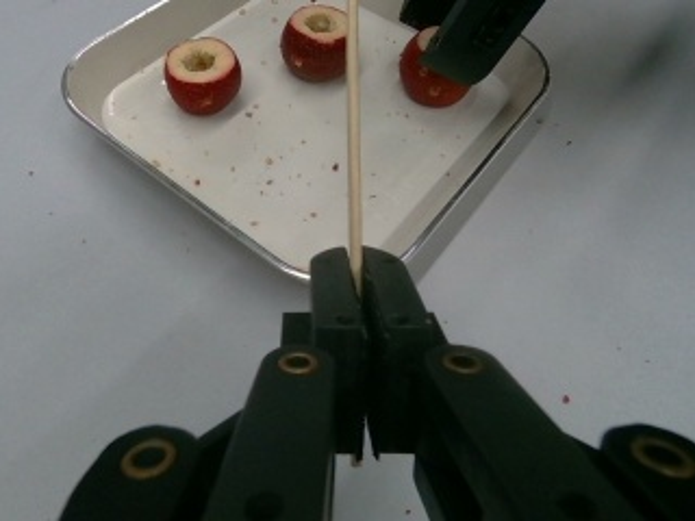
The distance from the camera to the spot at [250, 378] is 13.8 centimetres.
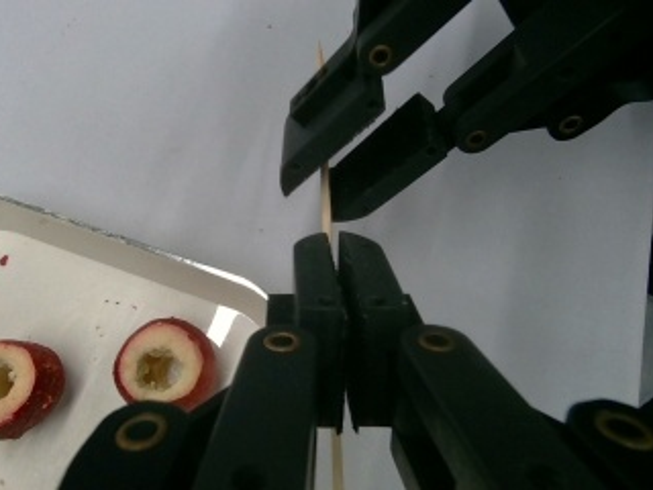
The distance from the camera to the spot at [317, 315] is 7.6 centimetres.
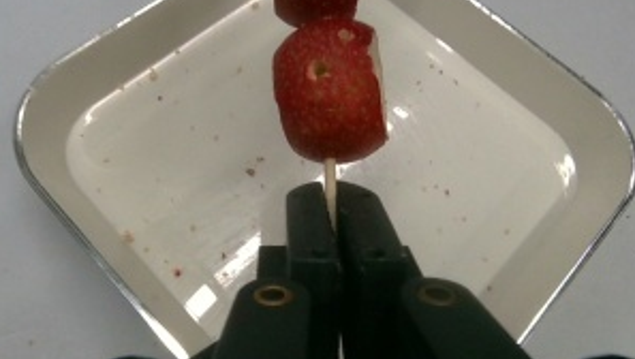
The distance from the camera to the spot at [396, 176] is 15.5 centimetres.
